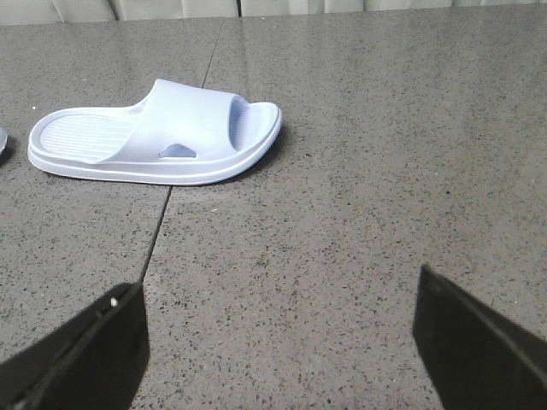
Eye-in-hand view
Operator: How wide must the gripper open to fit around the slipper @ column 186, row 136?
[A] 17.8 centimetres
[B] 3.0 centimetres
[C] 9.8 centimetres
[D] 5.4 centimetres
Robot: C
